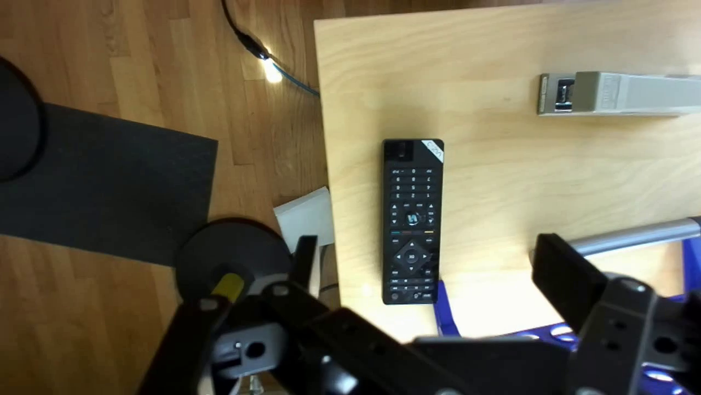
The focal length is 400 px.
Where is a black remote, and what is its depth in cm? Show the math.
Location: (412, 169)
Opposite edges: (411, 303), (413, 139)
Apparent size = sqrt((413 - 411)**2 + (303 - 139)**2) = 164 px
Real size ~ 15.6 cm
Distance from the camera = focal length * real size / apparent size = 400 * 15.6 / 164 = 38.0 cm
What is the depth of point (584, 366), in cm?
7.6
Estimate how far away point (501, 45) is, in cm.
36.1
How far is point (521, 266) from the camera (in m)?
0.415
